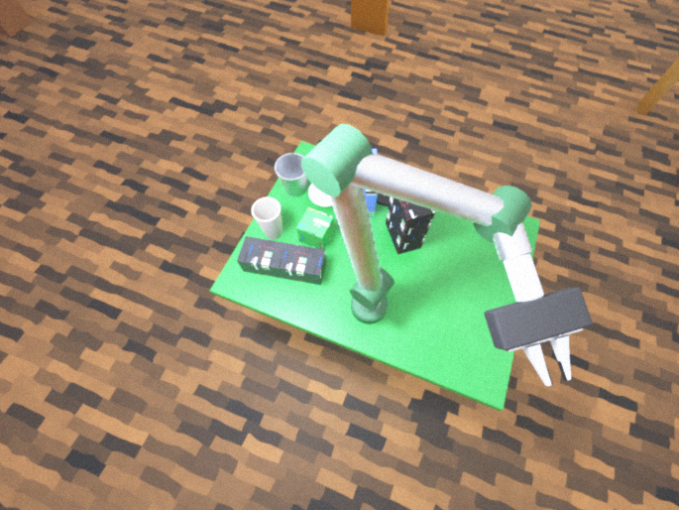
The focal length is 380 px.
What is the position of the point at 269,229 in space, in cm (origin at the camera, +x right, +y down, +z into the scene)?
(-17.2, -6.3, 94.1)

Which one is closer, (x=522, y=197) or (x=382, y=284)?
(x=522, y=197)

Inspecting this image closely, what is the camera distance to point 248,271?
0.957 metres

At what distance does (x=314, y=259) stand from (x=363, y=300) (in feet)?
0.609

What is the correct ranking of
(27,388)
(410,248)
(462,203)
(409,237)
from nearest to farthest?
(462,203), (409,237), (410,248), (27,388)

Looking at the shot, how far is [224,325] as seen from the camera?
1540mm

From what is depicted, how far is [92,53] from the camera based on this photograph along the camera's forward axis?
224.5 centimetres

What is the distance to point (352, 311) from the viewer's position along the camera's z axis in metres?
0.892

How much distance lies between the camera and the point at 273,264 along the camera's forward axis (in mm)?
900

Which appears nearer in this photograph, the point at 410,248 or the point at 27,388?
the point at 410,248

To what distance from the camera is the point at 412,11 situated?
2404 millimetres

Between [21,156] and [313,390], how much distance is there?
183.0 centimetres

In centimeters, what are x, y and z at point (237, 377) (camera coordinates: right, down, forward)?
(-37.9, 45.8, 145.5)

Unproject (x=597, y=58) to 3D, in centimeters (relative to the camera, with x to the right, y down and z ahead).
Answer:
(159.4, -121.6, 219.8)

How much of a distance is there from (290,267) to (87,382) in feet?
3.549

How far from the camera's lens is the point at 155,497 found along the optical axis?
1.302 meters

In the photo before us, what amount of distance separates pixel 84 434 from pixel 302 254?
111.9 cm

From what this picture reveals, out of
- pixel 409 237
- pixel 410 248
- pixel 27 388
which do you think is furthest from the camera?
pixel 27 388

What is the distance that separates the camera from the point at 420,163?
187.1 cm

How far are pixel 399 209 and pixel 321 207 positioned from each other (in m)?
0.270

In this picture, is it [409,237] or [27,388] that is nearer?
[409,237]

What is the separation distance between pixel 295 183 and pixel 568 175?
1.539 meters

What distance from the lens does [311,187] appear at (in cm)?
104.1
